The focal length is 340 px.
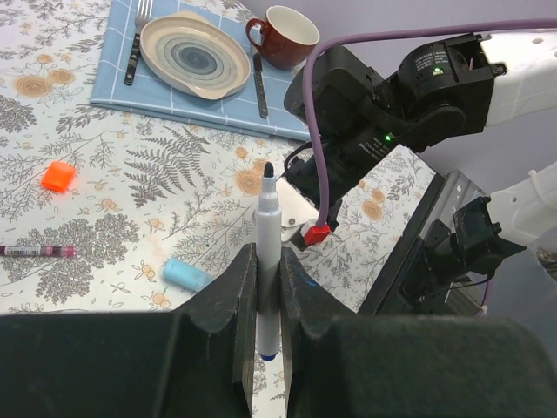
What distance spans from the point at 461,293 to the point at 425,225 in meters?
0.129

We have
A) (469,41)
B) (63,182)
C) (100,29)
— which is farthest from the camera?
(100,29)

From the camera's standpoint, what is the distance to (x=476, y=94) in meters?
0.268

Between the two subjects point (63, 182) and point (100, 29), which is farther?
point (100, 29)

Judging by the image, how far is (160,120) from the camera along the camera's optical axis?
1.637 ft

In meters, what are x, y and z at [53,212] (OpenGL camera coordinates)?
(-0.241, -0.001, -0.373)

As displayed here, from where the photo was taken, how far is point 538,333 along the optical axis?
0.587m

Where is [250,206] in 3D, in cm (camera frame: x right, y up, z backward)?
(-3.0, 0.8, -48.3)

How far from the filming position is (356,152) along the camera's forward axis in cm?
33.2

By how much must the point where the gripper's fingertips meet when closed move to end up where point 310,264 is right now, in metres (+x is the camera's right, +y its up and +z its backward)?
(0.055, -0.054, -0.323)

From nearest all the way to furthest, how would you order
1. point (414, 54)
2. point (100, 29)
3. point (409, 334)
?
point (409, 334)
point (414, 54)
point (100, 29)

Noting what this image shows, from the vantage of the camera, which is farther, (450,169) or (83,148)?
(450,169)

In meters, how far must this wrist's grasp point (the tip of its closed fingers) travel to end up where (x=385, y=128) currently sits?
0.205

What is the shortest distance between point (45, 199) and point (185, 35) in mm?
391

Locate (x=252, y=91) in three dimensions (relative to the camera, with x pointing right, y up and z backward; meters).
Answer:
(-0.034, 0.215, -0.611)

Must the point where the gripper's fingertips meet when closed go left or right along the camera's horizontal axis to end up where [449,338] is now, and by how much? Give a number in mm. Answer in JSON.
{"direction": "right", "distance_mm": 18}

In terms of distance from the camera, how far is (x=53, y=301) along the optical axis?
0.330 metres

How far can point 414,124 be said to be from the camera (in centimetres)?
28.6

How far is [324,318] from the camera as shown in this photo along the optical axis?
74mm

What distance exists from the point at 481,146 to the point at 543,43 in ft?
1.611

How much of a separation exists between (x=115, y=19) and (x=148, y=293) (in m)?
0.469

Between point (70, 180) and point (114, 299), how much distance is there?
0.149 meters

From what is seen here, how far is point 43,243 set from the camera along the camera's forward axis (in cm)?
35.3

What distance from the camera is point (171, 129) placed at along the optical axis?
49.9 cm

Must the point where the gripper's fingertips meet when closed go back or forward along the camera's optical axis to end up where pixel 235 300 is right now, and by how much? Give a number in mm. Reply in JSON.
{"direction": "back", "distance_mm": 63}

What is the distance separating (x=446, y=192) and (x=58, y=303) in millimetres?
687

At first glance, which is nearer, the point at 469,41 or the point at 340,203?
the point at 469,41
